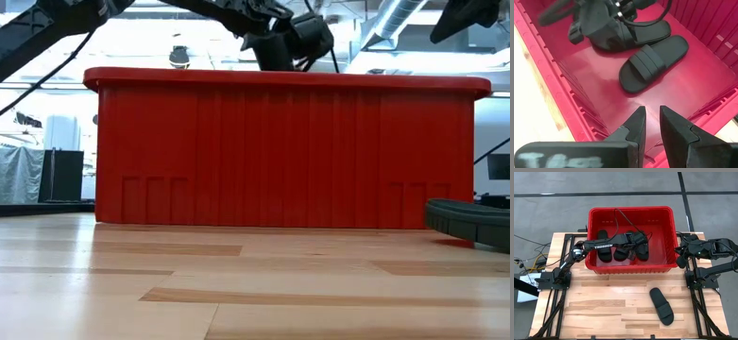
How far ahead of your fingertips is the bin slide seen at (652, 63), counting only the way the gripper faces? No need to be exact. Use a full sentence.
Counting only the direction the gripper points, the bin slide seen at (652, 63) is ahead of the jaw tips by 0.29 meters.

